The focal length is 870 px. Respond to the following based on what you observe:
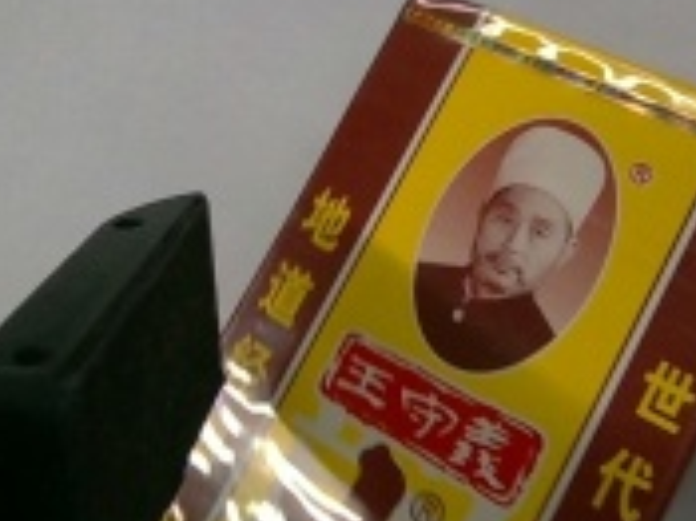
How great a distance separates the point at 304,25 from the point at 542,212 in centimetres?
6.6

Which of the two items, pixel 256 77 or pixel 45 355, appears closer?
pixel 45 355

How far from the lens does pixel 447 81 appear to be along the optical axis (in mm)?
108

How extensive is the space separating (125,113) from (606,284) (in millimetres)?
97

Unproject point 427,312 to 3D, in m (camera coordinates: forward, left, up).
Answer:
(0.105, -0.010, -0.006)

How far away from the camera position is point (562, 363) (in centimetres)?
9.9

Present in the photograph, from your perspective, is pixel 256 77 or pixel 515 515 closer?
pixel 515 515

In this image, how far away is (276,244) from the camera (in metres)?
0.114

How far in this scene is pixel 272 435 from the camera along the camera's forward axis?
0.333ft

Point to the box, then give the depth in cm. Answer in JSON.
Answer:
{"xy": [471, 463], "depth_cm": 10.1}

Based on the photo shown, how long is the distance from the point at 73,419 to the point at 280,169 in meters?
0.085

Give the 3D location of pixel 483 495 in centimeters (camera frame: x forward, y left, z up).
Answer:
(10.0, -1.6, -2.7)

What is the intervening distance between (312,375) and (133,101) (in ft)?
0.248

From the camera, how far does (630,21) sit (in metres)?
0.129

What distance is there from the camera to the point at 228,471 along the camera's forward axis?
102mm

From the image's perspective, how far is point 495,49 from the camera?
106mm

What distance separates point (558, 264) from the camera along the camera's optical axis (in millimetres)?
100

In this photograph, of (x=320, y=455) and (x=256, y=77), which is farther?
(x=256, y=77)
